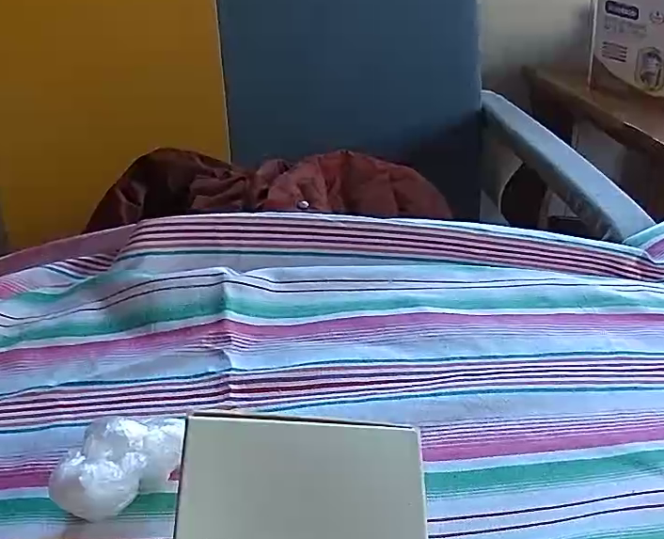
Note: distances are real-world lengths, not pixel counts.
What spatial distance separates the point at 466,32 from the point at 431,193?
0.964 feet

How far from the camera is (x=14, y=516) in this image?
8.55 inches

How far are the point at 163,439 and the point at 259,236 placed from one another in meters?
0.204

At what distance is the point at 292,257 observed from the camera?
39.2cm

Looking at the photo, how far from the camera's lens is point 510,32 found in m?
1.089

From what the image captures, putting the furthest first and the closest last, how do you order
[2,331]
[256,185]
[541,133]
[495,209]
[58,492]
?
[495,209], [541,133], [256,185], [2,331], [58,492]

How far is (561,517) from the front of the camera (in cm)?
22.0

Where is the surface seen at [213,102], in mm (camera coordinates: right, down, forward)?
(-163, -252, 812)

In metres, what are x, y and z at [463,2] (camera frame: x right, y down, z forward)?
(0.195, -0.420, 0.802)

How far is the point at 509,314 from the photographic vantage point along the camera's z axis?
13.76 inches

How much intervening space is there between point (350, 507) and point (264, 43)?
2.600 feet

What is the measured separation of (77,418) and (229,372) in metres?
0.085

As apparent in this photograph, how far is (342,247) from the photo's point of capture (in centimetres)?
40.5

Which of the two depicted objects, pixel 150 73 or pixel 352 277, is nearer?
pixel 352 277

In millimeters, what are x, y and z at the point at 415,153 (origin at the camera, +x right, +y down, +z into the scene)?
(123, -179, 859)

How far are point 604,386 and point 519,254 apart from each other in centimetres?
14.5

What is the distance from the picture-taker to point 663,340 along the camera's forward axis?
13.24 inches

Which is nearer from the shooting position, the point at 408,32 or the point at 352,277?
the point at 352,277

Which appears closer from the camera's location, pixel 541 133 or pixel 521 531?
pixel 521 531

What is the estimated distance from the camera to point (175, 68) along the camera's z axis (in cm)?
79.2

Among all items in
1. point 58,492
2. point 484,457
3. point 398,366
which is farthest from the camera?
point 398,366

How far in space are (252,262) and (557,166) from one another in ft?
1.383

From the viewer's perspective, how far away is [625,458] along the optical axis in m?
0.249
